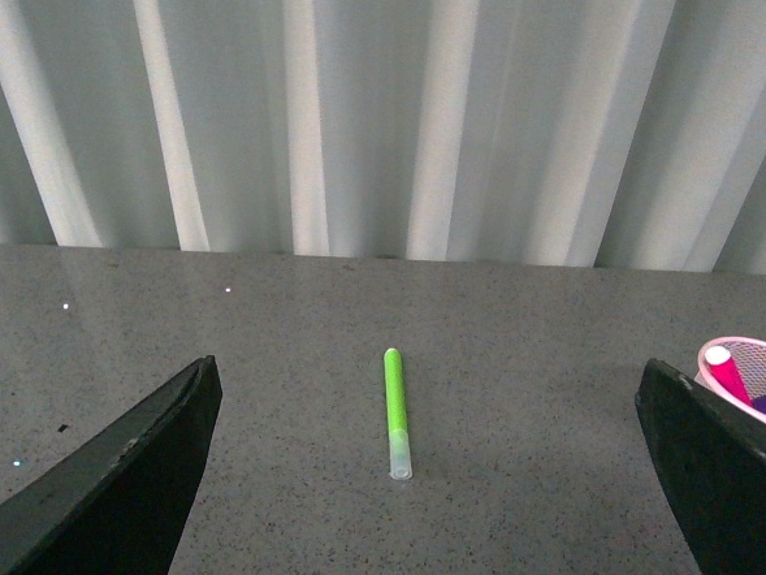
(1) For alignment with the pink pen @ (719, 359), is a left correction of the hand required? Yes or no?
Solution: no
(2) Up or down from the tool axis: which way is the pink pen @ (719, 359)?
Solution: down
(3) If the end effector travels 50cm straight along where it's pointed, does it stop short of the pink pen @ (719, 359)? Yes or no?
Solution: no
